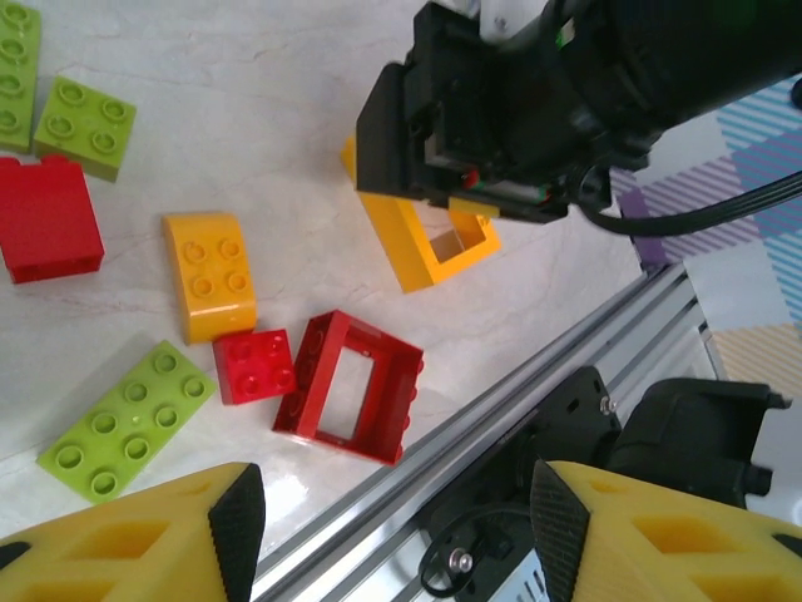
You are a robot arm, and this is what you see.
Q1. To end up at the lime brick seen at <26, 59>, should the red rectangular plastic brick seen at <382, 423> be nudged left or right?
A1. left

Q2. Tell me whether the lime brick seen at <26, 59> needs to go down or up in the image to reach the red rectangular plastic brick seen at <382, 423>.
A2. down

Q3. To end up at the red rectangular plastic brick seen at <382, 423>, should the green brick seen at <138, 417> be nudged left or right?
A3. right

Q4. If the lime brick seen at <26, 59> is your reference, is the green brick seen at <138, 417> up or down in this image?
A4. down

